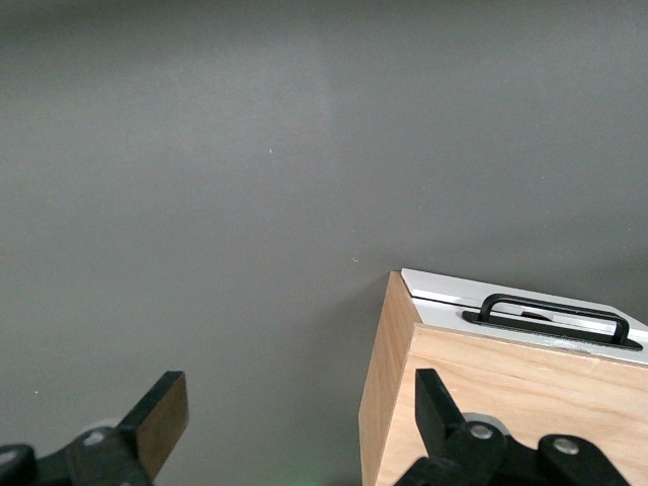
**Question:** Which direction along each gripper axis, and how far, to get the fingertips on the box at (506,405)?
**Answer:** Head 7.8 in to the right, 4.9 in down and 9.3 in forward.

